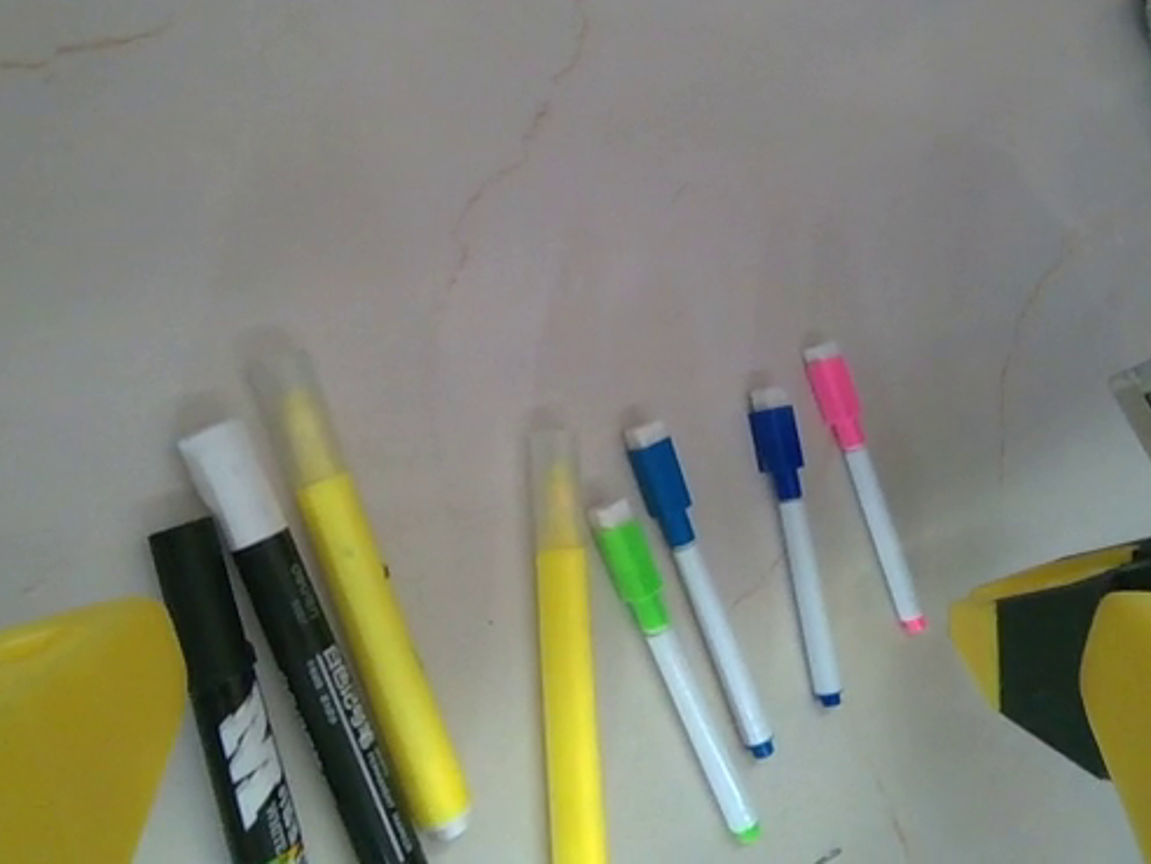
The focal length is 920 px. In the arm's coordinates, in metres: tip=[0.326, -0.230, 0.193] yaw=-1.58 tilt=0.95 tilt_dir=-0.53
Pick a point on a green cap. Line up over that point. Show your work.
Green cap: at (618, 530)
Where the gripper would land: (256, 634)
Offset right in the picture ≈ 0.105 m
Offset up in the picture ≈ 0.029 m
Picture right, in the arm's axes = (cos(yaw), sin(yaw)) = (cos(-1.58), sin(-1.58)) = (-0.009, -1.000)
Picture up, in the arm's axes = (-sin(yaw), cos(yaw)) = (1.000, -0.009)
Move = offset right · picture right + offset up · picture up = 0.105 · (-0.009, -1.000) + 0.029 · (1.000, -0.009) = (0.028, -0.105) m
Target = tip + move = (0.326, -0.230) + (0.028, -0.105) = (0.354, -0.335) m
Distance to move = √(0.028² + (-0.105)²) = 0.109 m
Lined up before moving (within 0.02 m)? 0.109 ≥ 0.02, so no
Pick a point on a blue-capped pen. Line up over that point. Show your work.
Blue-capped pen: at (773, 424)
Where the gripper would land: (256, 634)
Offset right in the picture ≈ 0.170 m
Offset up in the picture ≈ 0.069 m
Picture right, in the arm's axes = (cos(yaw), sin(yaw)) = (cos(-1.58), sin(-1.58)) = (-0.009, -1.000)
Picture up, in the arm's axes = (-sin(yaw), cos(yaw)) = (1.000, -0.009)
Move = offset right · picture right + offset up · picture up = 0.170 · (-0.009, -1.000) + 0.069 · (1.000, -0.009) = (0.067, -0.171) m
Target = tip + move = (0.326, -0.230) + (0.067, -0.171) = (0.393, -0.401) m
Distance to move = √(0.067² + (-0.171)²) = 0.184 m
Lined up before moving (within 0.02 m)? 0.184 ≥ 0.02, so no
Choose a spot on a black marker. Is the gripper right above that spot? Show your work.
Black marker: at (228, 476)
Where the gripper would land: (256, 634)
Offset right in the picture ≈ -0.011 m
Offset up in the picture ≈ 0.037 m
Picture right, in the arm's axes = (cos(yaw), sin(yaw)) = (cos(-1.58), sin(-1.58)) = (-0.009, -1.000)
Picture up, in the arm's axes = (-sin(yaw), cos(yaw)) = (1.000, -0.009)
Move = offset right · picture right + offset up · picture up = -0.011 · (-0.009, -1.000) + 0.037 · (1.000, -0.009) = (0.037, 0.011) m
Target = tip + move = (0.326, -0.230) + (0.037, 0.011) = (0.363, -0.219) m
Distance to move = √(0.037² + 0.011²) = 0.039 m
Lined up (within 0.02 m)? 0.039 ≥ 0.02, so no
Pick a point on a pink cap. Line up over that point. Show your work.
Pink cap: at (831, 378)
Where the gripper would land: (256, 634)
Offset right in the picture ≈ 0.204 m
Offset up in the picture ≈ 0.091 m
Picture right, in the arm's axes = (cos(yaw), sin(yaw)) = (cos(-1.58), sin(-1.58)) = (-0.009, -1.000)
Picture up, in the arm's axes = (-sin(yaw), cos(yaw)) = (1.000, -0.009)
Move = offset right · picture right + offset up · picture up = 0.204 · (-0.009, -1.000) + 0.091 · (1.000, -0.009) = (0.089, -0.205) m
Target = tip + move = (0.326, -0.230) + (0.089, -0.205) = (0.415, -0.435) m
Distance to move = √(0.089² + (-0.205)²) = 0.223 m
Lined up before moving (within 0.02 m)? 0.223 ≥ 0.02, so no
